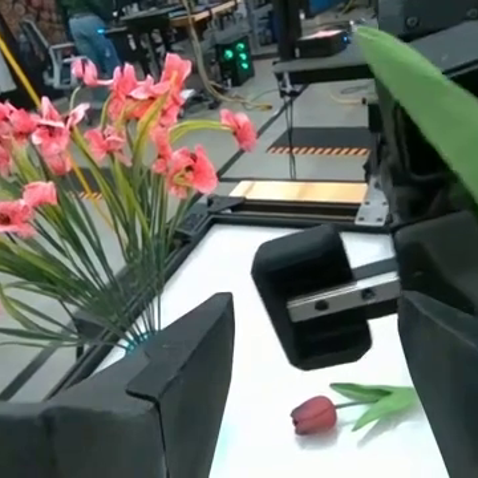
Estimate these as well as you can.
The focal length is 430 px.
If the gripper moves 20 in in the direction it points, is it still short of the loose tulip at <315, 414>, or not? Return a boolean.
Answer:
False
